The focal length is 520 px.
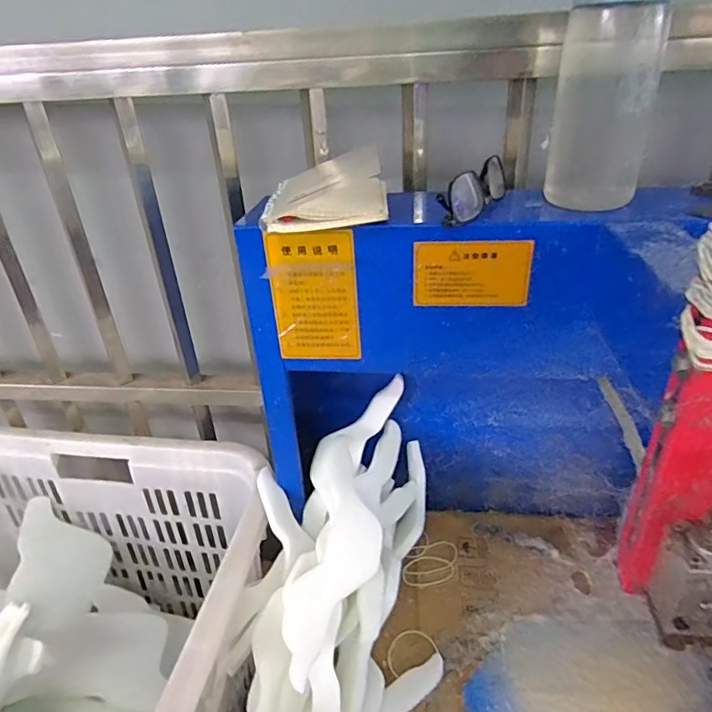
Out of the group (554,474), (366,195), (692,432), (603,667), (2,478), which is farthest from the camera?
(2,478)

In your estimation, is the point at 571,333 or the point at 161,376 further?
the point at 161,376

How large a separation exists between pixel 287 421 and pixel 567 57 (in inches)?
16.61

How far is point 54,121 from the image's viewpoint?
63.9cm

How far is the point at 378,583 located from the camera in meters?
0.543

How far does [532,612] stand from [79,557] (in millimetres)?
648

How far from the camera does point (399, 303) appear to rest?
48.0cm

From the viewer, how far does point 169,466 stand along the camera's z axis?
0.714m

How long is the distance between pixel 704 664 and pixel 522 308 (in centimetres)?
42.4

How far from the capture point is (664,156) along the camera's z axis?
0.674 metres

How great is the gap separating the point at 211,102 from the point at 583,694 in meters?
0.702

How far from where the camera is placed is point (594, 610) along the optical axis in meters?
0.599

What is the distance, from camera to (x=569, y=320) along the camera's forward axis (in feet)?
1.535

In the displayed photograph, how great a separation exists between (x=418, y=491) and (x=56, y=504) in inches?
21.77

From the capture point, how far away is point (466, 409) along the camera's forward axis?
65.7 cm

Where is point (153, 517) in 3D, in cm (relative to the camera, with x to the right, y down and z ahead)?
(-30.1, 23.9, 77.3)

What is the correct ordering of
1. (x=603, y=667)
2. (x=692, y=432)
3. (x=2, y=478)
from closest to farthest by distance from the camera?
1. (x=692, y=432)
2. (x=603, y=667)
3. (x=2, y=478)

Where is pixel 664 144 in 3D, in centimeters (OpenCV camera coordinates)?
(39.2, -26.9, 66.1)

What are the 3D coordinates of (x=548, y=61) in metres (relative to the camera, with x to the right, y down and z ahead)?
(0.180, -0.276, 0.487)

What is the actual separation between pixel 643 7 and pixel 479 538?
59.2 cm

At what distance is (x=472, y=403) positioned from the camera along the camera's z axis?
650mm

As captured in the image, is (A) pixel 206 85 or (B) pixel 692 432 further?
(A) pixel 206 85

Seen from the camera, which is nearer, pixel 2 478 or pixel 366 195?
pixel 366 195
